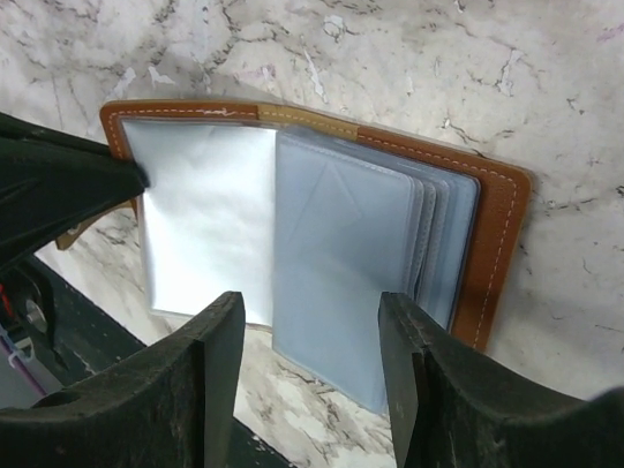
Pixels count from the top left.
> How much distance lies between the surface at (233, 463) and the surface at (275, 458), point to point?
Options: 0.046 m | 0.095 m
0.046 m
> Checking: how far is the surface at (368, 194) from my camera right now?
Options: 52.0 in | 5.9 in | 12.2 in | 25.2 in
5.9 in
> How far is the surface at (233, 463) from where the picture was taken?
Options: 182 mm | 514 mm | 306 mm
306 mm
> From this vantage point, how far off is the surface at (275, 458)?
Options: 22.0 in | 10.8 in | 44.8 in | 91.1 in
10.8 in
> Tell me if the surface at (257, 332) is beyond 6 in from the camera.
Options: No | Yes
Yes
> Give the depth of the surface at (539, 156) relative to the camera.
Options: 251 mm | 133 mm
133 mm
